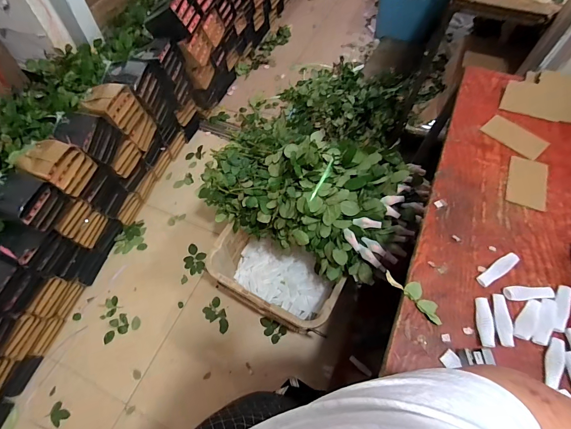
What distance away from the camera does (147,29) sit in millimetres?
1543

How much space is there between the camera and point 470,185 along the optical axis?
0.766 metres

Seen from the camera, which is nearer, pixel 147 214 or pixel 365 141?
pixel 147 214

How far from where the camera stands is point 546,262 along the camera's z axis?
675mm

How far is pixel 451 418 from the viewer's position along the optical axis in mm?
164

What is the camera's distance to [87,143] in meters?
1.211

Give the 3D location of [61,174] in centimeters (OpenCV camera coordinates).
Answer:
(-82.5, -14.4, 112.5)

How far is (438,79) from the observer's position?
1.976m

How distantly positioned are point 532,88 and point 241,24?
174.7 cm

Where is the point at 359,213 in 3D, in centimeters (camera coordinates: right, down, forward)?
(23.0, -0.3, 101.5)

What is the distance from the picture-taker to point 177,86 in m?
1.631

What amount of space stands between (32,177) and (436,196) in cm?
125.5

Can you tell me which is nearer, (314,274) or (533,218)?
(533,218)

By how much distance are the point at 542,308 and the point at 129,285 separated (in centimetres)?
149.1

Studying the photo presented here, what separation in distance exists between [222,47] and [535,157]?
171.5 cm

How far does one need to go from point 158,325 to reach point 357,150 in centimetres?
112.6

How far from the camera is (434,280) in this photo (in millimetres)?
636

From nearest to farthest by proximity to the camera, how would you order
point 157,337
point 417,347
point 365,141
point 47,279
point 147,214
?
point 417,347, point 47,279, point 157,337, point 147,214, point 365,141

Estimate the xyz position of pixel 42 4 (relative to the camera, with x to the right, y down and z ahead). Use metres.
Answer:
(-1.288, -1.107, 1.641)

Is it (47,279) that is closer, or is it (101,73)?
(47,279)

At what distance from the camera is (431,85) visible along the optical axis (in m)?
1.916

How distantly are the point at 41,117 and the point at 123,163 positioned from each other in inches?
13.50

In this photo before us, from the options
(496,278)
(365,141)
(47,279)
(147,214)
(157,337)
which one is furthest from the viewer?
(365,141)
